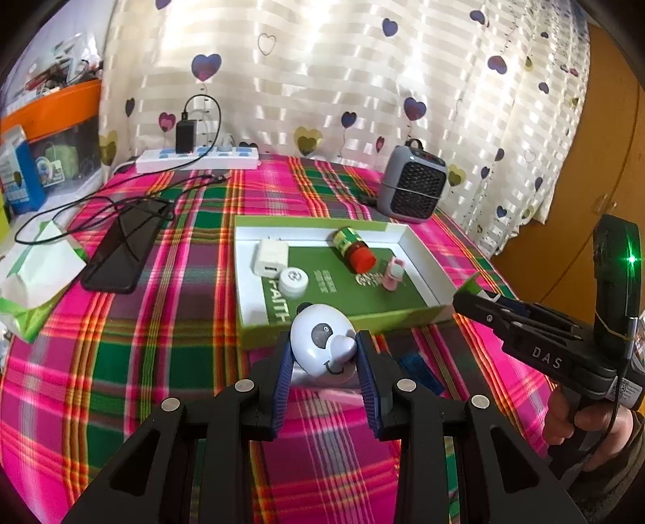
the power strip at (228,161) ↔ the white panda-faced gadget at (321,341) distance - 43 centimeters
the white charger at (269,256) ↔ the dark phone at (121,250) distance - 18 centimeters
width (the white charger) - 4 centimeters
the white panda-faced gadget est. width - 3 centimeters
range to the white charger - 24 centimeters
